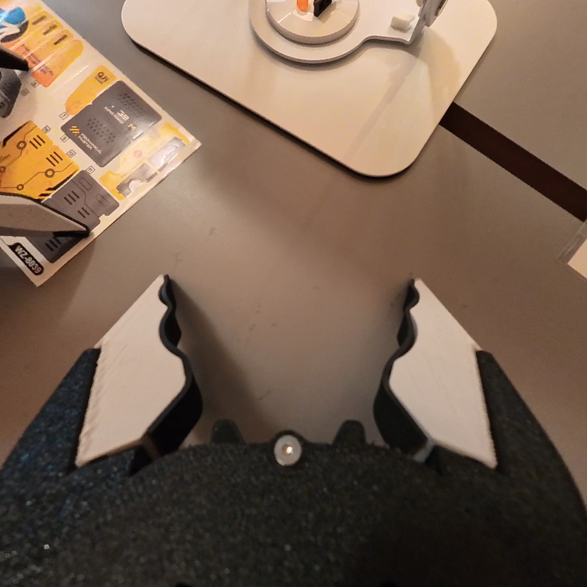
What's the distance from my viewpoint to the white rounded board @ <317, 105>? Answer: Looks like 6.3 inches.
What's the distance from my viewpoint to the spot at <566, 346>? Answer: Looks like 5.5 inches.
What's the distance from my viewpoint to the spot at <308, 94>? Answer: Looks like 6.4 inches.
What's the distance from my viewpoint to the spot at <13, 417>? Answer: Looks like 5.1 inches.
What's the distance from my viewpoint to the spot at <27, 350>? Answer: Looks like 5.4 inches.
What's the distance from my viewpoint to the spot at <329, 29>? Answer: Looks like 6.2 inches.
